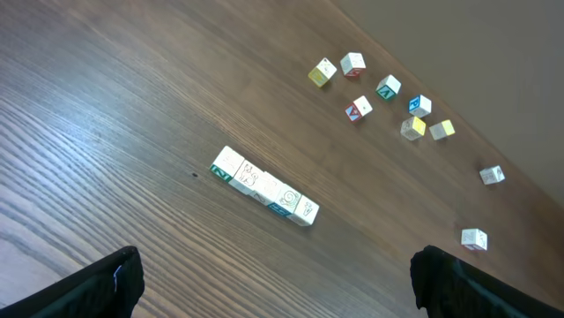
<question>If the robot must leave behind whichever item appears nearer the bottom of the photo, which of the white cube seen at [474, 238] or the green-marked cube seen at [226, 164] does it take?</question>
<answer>the green-marked cube</answer>
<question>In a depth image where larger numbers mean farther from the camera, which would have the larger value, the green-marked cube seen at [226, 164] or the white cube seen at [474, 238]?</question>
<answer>the white cube</answer>
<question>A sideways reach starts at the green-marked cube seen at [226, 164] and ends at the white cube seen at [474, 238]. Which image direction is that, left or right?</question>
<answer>right</answer>
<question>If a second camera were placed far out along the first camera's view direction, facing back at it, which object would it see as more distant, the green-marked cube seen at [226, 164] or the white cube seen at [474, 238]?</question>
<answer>the green-marked cube</answer>
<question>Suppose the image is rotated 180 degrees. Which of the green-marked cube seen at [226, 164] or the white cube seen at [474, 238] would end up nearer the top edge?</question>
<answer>the white cube</answer>
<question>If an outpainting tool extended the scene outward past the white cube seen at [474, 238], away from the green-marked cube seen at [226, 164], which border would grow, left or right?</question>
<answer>right</answer>
